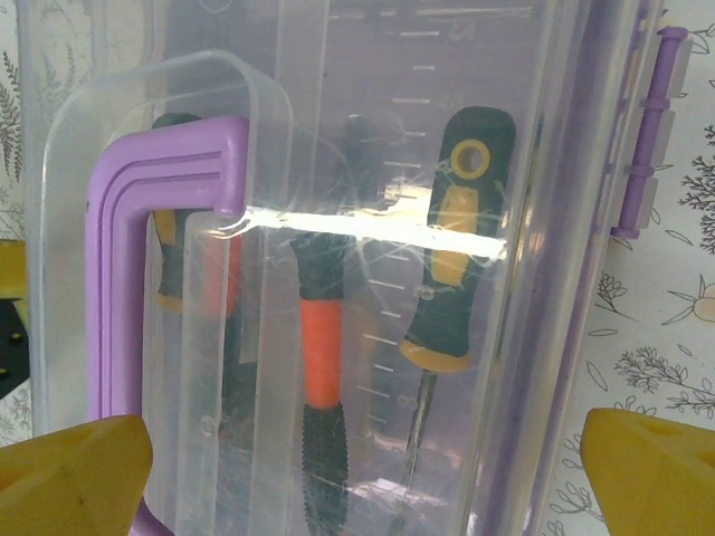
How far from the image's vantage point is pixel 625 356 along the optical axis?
173mm

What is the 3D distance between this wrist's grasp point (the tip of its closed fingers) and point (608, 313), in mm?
127

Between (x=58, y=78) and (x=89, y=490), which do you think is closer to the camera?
(x=89, y=490)

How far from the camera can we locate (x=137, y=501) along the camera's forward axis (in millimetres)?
90

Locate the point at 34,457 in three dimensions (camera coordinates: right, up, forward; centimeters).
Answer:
(-5.4, -3.2, 7.2)

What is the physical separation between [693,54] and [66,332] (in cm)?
31.5

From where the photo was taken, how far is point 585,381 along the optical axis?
0.18 metres

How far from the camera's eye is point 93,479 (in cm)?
7.5

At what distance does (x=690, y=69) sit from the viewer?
0.15 meters

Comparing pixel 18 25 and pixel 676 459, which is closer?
pixel 676 459

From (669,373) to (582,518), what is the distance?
74mm

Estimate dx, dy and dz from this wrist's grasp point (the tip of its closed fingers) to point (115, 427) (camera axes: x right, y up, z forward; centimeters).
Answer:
(-4.8, 0.5, -1.0)

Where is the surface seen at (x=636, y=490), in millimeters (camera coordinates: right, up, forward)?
(49, -40, 77)

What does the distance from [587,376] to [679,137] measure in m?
0.10

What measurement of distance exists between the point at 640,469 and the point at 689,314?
0.12m

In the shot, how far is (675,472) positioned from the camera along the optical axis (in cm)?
6.7

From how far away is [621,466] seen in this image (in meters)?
0.08

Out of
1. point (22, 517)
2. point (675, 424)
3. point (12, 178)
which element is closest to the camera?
point (22, 517)

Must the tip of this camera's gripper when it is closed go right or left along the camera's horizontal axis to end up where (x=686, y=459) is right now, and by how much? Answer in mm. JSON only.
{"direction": "right", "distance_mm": 50}

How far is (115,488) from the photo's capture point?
0.08m

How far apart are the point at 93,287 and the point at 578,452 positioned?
0.19 metres

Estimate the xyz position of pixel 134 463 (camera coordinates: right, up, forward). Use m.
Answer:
(-0.046, -0.040, 0.088)

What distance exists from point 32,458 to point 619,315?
0.612ft

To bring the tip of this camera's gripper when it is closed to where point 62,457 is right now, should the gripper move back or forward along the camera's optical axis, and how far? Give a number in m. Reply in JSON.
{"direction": "back", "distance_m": 0.022}

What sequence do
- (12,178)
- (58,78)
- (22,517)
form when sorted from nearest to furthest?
1. (22,517)
2. (58,78)
3. (12,178)

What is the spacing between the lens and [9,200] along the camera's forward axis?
33.4 cm

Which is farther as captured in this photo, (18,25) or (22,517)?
(18,25)
